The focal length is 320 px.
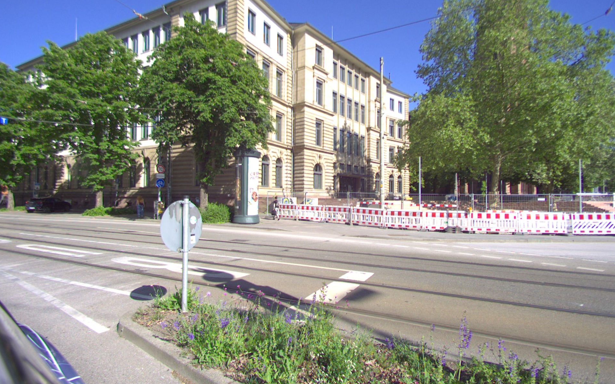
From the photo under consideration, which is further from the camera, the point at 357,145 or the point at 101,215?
the point at 357,145

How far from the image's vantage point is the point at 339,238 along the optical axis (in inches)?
517

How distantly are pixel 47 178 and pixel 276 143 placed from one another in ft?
105

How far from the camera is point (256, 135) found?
19.3 meters

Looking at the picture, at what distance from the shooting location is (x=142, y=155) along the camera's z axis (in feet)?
107

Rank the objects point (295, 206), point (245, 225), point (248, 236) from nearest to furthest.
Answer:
point (248, 236), point (245, 225), point (295, 206)

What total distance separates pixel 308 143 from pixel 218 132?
51.1 feet

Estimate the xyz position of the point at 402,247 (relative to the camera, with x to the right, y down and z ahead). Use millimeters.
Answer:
(3066, 1746, 10418)

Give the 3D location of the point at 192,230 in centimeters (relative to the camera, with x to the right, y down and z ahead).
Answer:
(-568, 187, 1576)

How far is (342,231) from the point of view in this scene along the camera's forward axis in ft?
53.0

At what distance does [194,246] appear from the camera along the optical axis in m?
10.1

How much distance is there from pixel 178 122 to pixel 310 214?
12.1 m

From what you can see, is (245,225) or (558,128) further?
(558,128)

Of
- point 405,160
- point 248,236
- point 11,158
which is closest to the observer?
point 248,236

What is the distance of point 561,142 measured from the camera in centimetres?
2540

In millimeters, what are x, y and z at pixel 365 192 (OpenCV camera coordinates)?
(8219, 17, 45393)

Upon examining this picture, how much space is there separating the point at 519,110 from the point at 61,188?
1933 inches

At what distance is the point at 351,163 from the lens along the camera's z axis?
42.7 m

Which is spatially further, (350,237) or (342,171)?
(342,171)

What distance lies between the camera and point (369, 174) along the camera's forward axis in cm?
4535

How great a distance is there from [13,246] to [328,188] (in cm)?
2987

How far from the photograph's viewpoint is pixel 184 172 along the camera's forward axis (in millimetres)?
29199

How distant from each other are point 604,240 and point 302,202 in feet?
61.4
